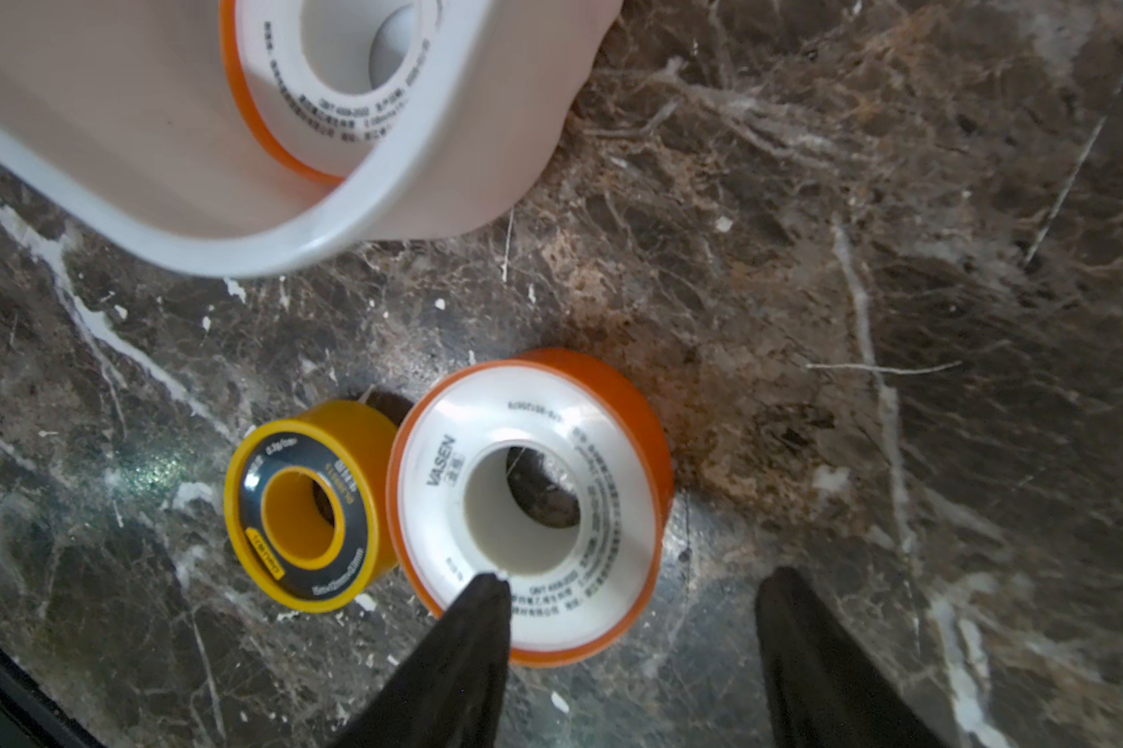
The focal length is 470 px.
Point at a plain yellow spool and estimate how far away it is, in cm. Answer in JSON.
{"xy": [309, 461], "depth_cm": 13.5}
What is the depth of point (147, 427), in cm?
17.2
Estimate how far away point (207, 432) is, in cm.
16.6
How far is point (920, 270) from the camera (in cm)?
11.5
